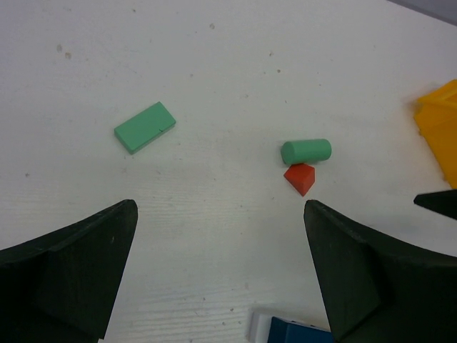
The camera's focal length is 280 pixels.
Query: If I want a cropped picture showing the flat mint green block at (145, 126) without the cylinder at (306, 151), should I cut from the right or left side?
Result: right
Query: If the flat mint green block at (145, 126) were moved halfway toward the cylinder at (306, 151), would it then be right of the cylinder at (306, 151) in the camera's view?
Result: no
Query: Compared with the flat mint green block at (145, 126), does the red block at (300, 178) have more room between it and the photo's bottom edge?
Result: no
